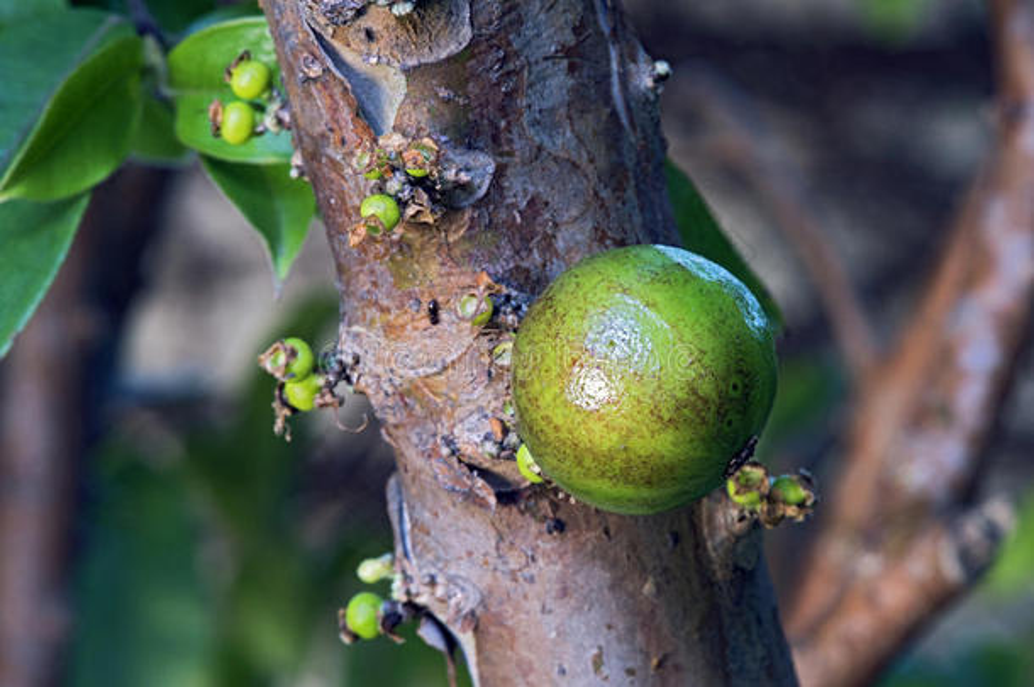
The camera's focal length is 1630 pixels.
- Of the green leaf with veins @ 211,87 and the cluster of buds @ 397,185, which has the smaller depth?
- The cluster of buds
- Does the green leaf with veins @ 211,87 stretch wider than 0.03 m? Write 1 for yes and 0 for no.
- 0
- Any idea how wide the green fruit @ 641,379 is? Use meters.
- Approx. 0.021 m
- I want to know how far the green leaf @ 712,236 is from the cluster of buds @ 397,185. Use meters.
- Approx. 0.042 m
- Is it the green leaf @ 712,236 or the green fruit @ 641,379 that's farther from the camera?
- The green leaf
